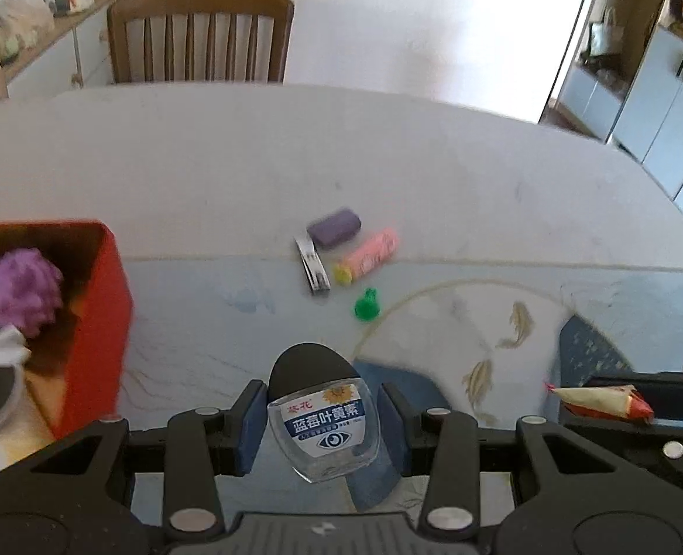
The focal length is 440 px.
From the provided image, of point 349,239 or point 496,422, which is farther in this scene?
point 349,239

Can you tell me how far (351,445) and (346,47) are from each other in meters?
1.15

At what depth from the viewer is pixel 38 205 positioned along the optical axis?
31.0cm

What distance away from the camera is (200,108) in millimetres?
446

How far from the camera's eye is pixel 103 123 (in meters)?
0.41

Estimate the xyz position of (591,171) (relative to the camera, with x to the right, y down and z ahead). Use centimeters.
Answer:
(33.3, -14.1, 50.2)

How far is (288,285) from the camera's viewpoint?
294 mm

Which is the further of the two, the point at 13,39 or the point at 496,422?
the point at 13,39

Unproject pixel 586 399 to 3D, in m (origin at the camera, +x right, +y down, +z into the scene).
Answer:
(0.093, 0.045, 0.143)

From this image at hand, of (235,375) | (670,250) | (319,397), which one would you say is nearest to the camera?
(319,397)

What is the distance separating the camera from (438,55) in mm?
1115

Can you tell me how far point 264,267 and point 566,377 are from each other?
8.99 inches

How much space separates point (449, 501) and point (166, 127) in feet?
1.46

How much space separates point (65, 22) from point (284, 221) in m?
0.72

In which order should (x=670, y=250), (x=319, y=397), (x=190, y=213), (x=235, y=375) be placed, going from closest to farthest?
(x=319, y=397) → (x=235, y=375) → (x=190, y=213) → (x=670, y=250)

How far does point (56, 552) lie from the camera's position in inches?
1.65

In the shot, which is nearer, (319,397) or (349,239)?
(319,397)

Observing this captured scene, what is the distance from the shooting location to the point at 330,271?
30.8 cm

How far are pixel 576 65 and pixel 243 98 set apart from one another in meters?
2.89

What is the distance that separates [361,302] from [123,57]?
991 mm

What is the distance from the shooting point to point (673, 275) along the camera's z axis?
0.39m

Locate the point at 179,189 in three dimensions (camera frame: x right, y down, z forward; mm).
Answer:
(-135, -74, 346)

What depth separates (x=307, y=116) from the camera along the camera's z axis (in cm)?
45.8
